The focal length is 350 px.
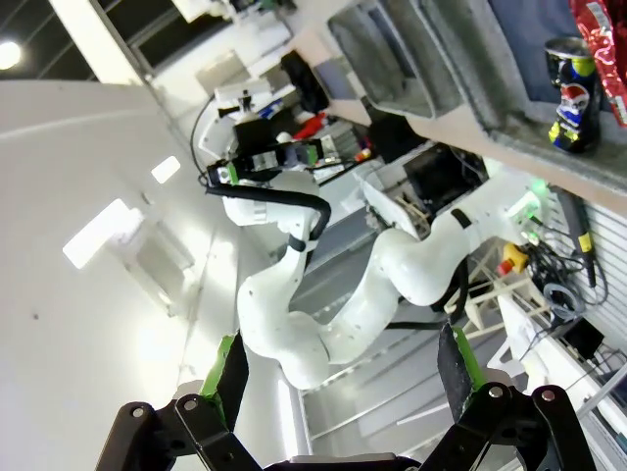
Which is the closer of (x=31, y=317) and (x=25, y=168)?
(x=31, y=317)

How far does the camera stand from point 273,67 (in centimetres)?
511.9

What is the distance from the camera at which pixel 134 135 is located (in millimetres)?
3876

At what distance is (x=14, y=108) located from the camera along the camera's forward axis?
1.874 meters

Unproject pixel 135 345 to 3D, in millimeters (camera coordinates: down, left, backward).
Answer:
(625, 1101, -2018)

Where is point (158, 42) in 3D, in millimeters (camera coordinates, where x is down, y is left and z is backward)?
(-3396, 2557, -4972)

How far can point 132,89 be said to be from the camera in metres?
4.597

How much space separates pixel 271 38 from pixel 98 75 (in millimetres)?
2952

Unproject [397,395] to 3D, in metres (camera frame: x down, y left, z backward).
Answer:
(1.635, -0.941, -3.630)

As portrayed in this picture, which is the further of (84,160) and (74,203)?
(84,160)

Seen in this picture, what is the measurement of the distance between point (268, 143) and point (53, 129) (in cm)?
287.6

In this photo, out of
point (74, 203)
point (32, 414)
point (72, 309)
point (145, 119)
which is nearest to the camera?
point (32, 414)

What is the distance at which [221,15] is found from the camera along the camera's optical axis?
4450 millimetres

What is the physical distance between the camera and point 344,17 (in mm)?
624

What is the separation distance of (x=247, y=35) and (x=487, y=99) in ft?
18.861

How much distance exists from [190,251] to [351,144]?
223.0cm

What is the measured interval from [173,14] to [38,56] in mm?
2468

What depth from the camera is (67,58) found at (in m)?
4.391

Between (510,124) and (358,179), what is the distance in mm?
2247

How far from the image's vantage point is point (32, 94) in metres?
2.165

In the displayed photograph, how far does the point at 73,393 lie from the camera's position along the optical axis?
1380mm

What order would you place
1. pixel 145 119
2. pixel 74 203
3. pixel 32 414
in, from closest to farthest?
pixel 32 414 → pixel 74 203 → pixel 145 119
